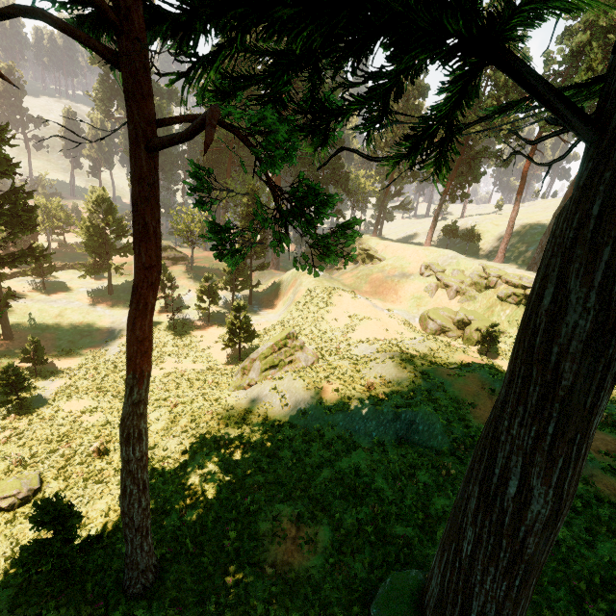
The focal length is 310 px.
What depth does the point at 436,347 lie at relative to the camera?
24.0 metres

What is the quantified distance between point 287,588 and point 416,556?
4182 mm

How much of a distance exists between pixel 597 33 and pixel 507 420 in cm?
4916

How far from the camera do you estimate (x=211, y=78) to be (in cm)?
553

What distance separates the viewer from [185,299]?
140 ft

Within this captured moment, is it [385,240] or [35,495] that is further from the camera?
[385,240]

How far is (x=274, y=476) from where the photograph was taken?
1360 centimetres

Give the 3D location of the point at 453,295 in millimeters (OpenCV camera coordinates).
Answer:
(18005, -1604, 38031)

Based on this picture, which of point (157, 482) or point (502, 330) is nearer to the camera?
point (157, 482)

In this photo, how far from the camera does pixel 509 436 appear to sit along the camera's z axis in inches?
215

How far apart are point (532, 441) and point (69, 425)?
2294 centimetres

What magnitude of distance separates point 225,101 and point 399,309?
3497 cm

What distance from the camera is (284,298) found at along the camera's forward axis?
43.4m

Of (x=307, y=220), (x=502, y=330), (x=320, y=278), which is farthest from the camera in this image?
(x=320, y=278)

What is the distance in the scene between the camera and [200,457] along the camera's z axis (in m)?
15.1

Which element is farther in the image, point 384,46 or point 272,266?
point 272,266

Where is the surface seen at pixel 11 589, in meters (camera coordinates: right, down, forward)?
(-9.30, 8.82, 9.65)

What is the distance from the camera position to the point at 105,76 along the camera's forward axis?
2803 inches

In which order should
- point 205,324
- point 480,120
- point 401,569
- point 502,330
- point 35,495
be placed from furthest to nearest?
1. point 205,324
2. point 502,330
3. point 35,495
4. point 401,569
5. point 480,120

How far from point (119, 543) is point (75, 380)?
1727 centimetres

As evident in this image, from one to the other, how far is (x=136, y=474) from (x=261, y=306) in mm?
36932

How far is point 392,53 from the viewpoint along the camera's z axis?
192 inches

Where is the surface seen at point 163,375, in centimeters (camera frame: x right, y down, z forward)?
(-1226, 574, 2606)
